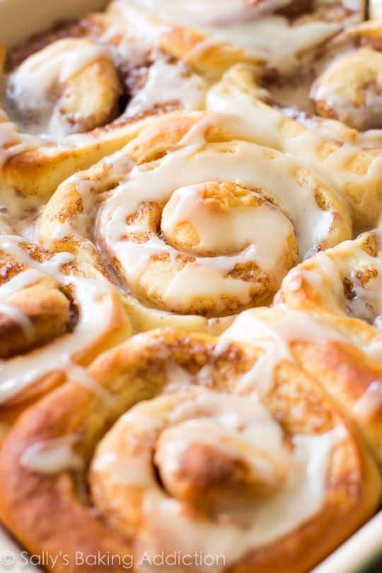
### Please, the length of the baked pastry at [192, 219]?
approx. 9.0 cm

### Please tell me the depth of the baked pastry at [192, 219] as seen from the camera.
approx. 33.2 cm

